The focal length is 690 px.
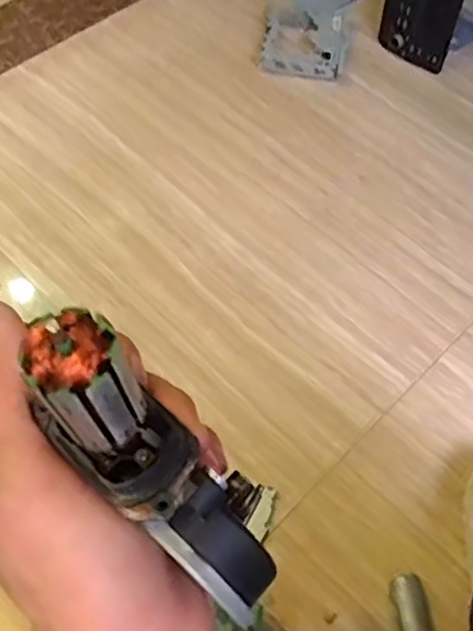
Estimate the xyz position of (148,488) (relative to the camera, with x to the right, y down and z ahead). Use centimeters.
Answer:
(-2.5, 4.9, 19.6)

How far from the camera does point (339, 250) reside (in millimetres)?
906

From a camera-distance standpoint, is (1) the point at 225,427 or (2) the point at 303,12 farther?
(2) the point at 303,12

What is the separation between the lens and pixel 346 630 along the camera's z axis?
0.667 meters

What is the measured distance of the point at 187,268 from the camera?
2.918 ft

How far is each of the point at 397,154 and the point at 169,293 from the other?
38.6 cm

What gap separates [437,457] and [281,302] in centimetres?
26.2

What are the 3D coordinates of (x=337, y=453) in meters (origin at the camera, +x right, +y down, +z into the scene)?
(0.114, 0.154, 0.767)

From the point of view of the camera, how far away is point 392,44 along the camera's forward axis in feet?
3.555

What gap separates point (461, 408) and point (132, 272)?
0.438 metres

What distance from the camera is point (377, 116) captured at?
39.99 inches

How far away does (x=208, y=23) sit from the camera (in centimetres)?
107.7

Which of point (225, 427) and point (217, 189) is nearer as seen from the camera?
point (225, 427)

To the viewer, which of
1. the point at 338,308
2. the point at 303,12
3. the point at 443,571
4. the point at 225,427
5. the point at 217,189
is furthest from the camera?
the point at 303,12

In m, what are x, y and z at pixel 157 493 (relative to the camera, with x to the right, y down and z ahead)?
(-0.023, 0.050, 0.196)

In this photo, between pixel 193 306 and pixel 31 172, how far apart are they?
0.311m

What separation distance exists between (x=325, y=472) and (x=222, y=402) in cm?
13.9

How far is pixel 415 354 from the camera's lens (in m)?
0.831

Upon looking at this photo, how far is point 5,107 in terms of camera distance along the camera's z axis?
3.339ft

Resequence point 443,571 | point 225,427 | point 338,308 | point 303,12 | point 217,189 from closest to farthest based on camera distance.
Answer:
point 443,571
point 225,427
point 338,308
point 217,189
point 303,12

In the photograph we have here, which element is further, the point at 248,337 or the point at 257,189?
the point at 257,189

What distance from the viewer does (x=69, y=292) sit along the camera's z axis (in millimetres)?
870

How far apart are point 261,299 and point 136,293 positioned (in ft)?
0.518
